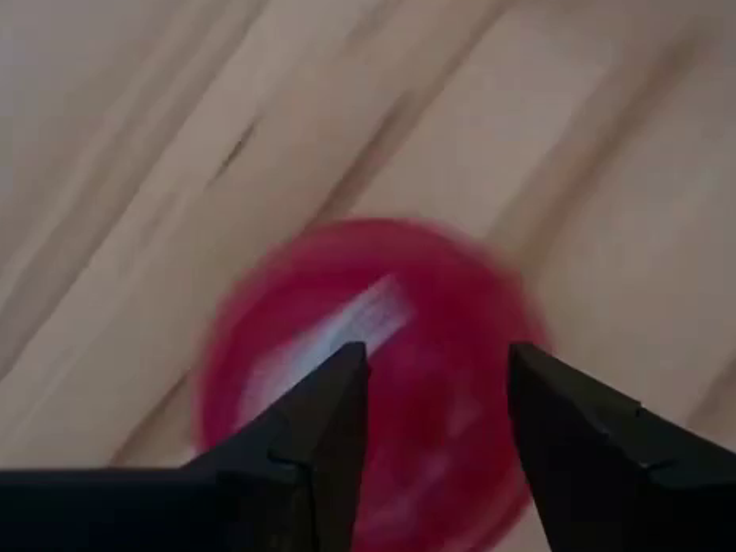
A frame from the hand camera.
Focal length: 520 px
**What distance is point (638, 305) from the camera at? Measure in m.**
0.174 metres

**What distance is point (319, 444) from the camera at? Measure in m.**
0.066 metres

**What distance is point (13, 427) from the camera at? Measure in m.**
0.199 metres

